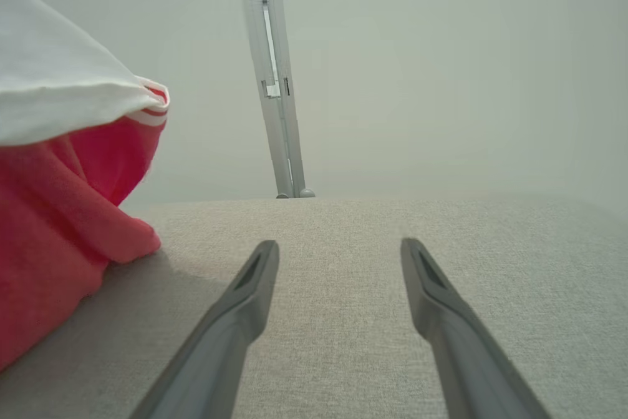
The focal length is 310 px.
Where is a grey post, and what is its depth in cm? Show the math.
Pixel: (279, 100)
Edge pixels: (260, 101), (294, 96)
Span in pixels = sqrt((294 - 260)^2 + (101 - 96)^2) = 34 px
Physical span ≈ 7.0 cm
Distance from the camera = focal length * physical span / span in pixels = 310 * 7.0 / 34 = 63.8 cm
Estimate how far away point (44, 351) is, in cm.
23.6
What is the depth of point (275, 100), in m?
0.624
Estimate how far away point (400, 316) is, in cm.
24.2
